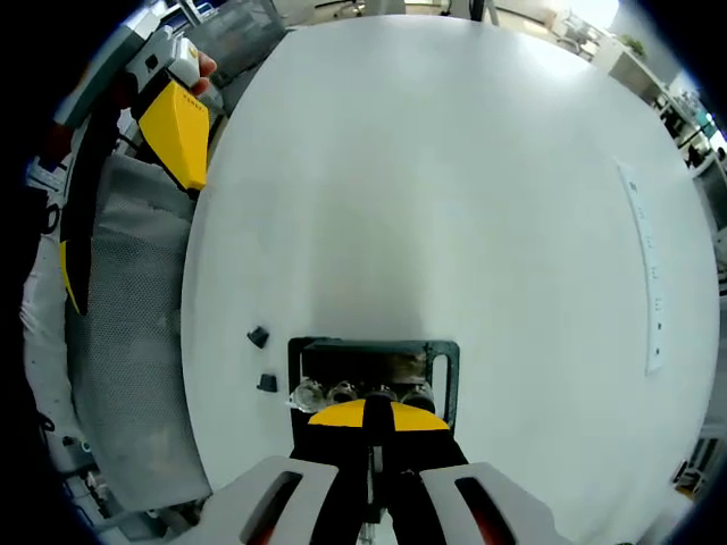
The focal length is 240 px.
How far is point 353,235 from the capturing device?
0.199 meters

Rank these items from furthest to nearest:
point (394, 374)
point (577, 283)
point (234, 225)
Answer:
point (234, 225) → point (577, 283) → point (394, 374)

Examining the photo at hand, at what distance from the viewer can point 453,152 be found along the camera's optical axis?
0.656ft

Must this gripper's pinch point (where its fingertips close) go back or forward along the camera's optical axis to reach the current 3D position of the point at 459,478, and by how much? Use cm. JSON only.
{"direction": "back", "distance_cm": 7.5}

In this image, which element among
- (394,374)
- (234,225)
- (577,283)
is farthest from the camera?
(234,225)

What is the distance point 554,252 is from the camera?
0.179 m

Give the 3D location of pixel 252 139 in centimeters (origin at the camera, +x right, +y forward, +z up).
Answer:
(-15.5, 23.1, 19.0)

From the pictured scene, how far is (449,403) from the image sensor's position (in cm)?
17.1

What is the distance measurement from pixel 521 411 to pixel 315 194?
274 millimetres

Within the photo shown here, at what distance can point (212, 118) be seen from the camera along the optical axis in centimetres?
108.7

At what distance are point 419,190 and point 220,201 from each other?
0.719 ft

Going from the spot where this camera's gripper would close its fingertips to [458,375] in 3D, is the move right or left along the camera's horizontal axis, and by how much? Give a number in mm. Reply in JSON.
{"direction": "right", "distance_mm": 60}

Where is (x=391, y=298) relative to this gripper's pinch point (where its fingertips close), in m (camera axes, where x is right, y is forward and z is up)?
(0.008, 0.065, 0.055)

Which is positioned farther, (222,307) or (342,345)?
(222,307)

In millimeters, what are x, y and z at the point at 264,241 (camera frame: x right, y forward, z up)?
(-106, 209, 46)

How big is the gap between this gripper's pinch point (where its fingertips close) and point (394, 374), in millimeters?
19

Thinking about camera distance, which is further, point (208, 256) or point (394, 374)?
point (208, 256)

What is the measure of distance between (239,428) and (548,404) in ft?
0.999

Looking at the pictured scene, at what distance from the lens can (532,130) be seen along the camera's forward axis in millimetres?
195

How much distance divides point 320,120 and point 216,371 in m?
0.297

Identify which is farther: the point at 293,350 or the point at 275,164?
the point at 275,164

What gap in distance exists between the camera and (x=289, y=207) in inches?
8.27

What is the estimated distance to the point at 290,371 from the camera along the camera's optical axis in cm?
18.8

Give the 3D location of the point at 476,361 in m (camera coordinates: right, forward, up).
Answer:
(0.081, 0.177, -0.058)

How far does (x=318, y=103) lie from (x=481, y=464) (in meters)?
0.347

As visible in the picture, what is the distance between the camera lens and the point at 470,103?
8.11 inches

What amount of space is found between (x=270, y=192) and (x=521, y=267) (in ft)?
0.816
